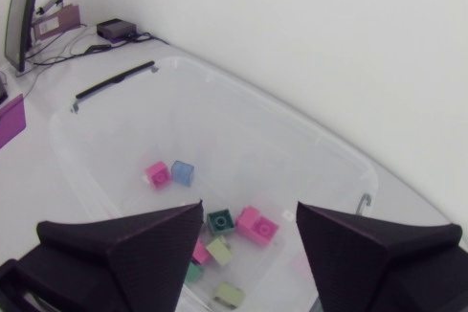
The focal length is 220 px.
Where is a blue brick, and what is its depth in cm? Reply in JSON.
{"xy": [183, 170], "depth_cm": 31.0}
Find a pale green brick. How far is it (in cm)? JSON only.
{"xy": [228, 295], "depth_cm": 22.5}
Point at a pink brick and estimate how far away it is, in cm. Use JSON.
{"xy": [157, 172], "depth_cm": 29.6}
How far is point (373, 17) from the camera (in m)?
0.316
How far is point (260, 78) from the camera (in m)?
0.564
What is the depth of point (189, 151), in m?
0.381
